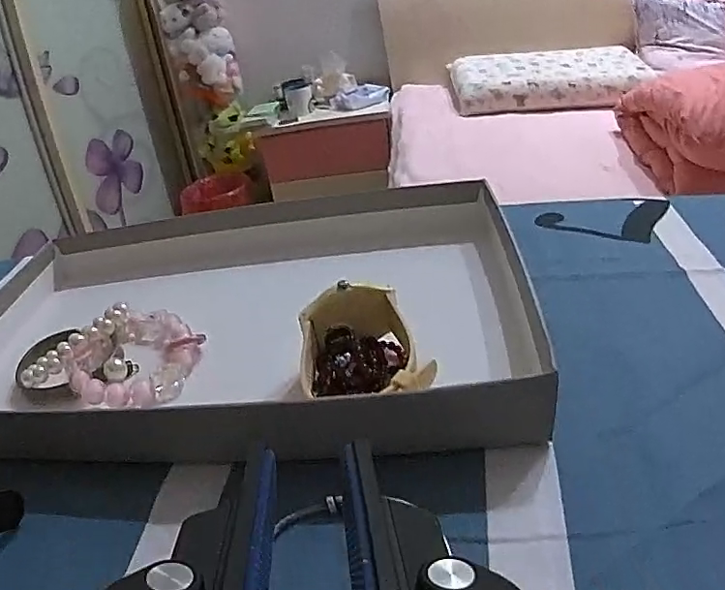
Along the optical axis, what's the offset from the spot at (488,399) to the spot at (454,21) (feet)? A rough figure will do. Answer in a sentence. The depth of the spot at (454,21) exceeds that of the spot at (488,399) by 6 ft.
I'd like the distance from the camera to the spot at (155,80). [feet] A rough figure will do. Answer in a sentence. The depth of the spot at (155,80) is 7 ft.
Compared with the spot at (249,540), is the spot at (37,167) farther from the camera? Yes
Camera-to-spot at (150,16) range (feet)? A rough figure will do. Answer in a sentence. In this image, the depth of the spot at (150,16) is roughly 7 ft.
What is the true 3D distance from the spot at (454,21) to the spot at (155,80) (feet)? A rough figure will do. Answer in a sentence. A string stretched from the spot at (454,21) to the spot at (155,80) would measure 4 ft.
